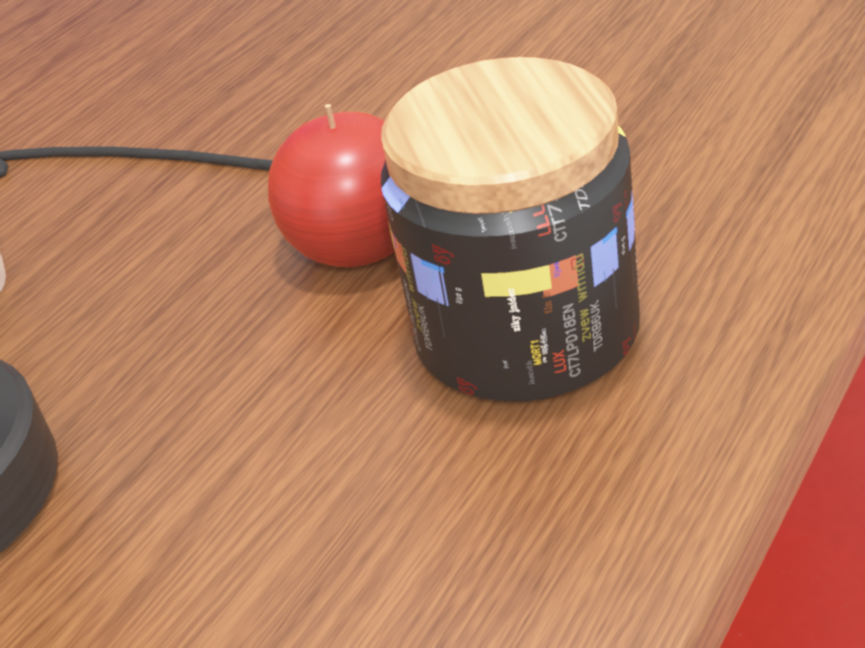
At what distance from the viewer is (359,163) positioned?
1.681ft

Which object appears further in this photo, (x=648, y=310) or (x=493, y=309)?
(x=648, y=310)

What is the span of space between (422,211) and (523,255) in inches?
1.49

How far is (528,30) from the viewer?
2.292ft

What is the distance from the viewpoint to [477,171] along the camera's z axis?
0.411 m

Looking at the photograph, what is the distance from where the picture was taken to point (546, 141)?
418 millimetres

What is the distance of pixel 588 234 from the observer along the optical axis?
0.426m

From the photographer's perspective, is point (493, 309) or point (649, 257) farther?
point (649, 257)

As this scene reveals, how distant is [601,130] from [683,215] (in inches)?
5.45

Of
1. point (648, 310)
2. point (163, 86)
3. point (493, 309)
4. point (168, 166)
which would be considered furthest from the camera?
point (163, 86)

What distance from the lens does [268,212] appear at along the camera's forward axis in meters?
0.597

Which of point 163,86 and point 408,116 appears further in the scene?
point 163,86

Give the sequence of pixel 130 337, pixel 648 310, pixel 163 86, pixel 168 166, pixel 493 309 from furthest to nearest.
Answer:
pixel 163 86 → pixel 168 166 → pixel 130 337 → pixel 648 310 → pixel 493 309

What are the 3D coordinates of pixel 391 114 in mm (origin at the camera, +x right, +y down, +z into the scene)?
(-15, -74, 447)

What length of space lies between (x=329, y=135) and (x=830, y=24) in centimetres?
29.2

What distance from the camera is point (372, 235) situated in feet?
1.708

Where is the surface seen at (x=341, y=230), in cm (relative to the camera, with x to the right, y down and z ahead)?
(-3.7, -3.8, 51.7)

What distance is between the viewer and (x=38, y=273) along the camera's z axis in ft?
1.927

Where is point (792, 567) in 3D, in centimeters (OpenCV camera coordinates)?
(33.5, 22.7, 117.6)

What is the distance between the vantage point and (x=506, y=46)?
688mm

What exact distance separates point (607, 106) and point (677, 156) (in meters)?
0.161

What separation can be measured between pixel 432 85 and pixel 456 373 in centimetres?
10.6

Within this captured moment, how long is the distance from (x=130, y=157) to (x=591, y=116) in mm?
313
